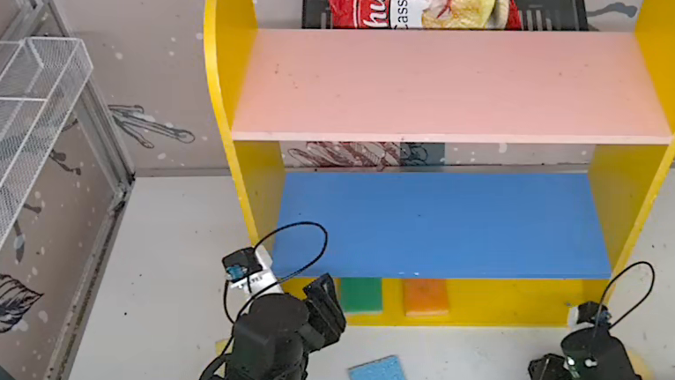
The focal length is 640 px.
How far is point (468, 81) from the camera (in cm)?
76.9
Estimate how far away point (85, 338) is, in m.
1.02
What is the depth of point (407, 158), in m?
1.26
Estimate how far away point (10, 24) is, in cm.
93.4
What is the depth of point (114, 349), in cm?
99.2
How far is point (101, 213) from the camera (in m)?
1.22
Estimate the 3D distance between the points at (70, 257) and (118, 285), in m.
0.14
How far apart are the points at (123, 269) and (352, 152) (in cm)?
46.4
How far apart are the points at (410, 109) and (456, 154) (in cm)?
53.9
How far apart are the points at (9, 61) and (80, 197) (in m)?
0.32
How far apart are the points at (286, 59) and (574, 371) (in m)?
0.51
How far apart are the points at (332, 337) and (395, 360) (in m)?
0.26
